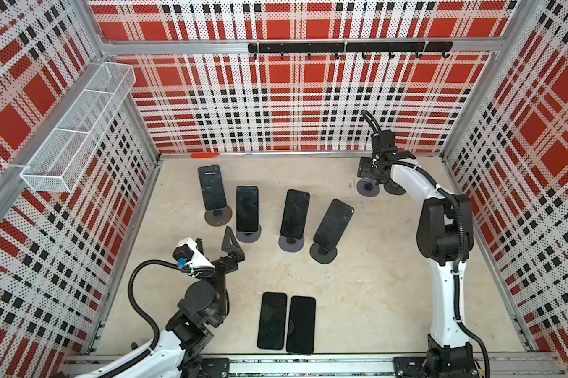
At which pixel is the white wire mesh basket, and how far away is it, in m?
(54, 163), 0.695 m
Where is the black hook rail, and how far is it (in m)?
(281, 48), 0.890 m
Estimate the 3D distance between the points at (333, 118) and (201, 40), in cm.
53.1
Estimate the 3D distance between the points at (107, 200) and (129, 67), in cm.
41.0
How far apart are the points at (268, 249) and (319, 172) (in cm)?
37.5
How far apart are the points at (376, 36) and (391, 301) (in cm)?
77.6
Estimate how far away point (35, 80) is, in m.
0.689
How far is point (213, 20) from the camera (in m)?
0.869
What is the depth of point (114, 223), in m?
1.001
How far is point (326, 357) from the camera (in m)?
0.777
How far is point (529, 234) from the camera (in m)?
0.851
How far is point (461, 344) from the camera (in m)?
0.650
